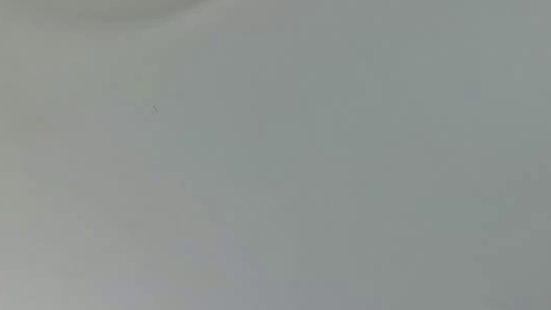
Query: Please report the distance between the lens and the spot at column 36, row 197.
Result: That's 14.1 inches.
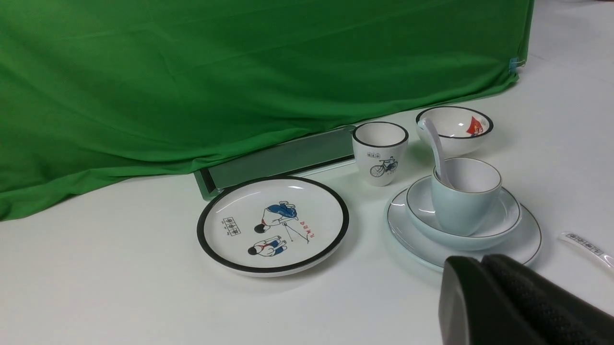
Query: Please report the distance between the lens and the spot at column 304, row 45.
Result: That's 27.5 inches.
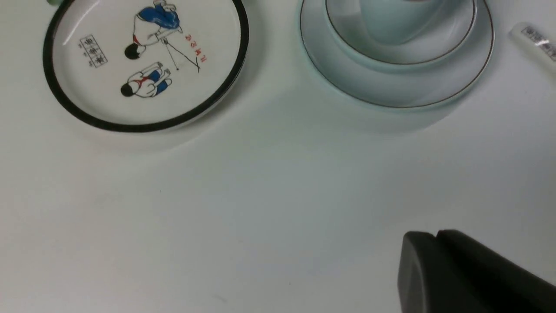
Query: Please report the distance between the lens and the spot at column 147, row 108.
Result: That's 14.0 inches.
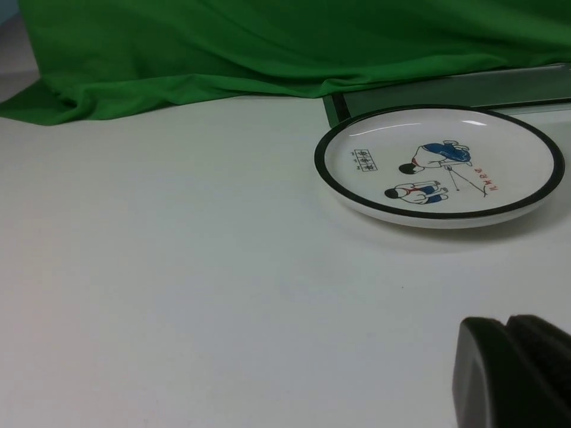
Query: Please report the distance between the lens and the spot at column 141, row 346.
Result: That's 12.2 inches.
